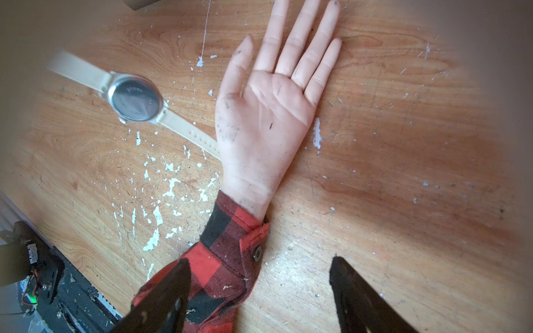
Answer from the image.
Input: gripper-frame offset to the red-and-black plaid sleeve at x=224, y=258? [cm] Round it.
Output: Move the gripper 3 centimetres to the left, 4 centimetres down and 4 centimetres forward.
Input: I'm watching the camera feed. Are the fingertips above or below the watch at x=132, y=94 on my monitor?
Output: In the 2D image, the fingertips are below the watch at x=132, y=94.
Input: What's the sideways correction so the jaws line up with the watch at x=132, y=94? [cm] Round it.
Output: 9 centimetres to the left or so.
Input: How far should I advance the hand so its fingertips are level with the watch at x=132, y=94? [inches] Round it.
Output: Approximately 3 inches.
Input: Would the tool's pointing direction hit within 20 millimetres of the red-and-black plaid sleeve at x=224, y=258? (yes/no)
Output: no
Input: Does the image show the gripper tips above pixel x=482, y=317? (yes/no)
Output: Yes.
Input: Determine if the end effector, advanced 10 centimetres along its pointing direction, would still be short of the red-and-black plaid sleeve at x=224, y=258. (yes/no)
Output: no
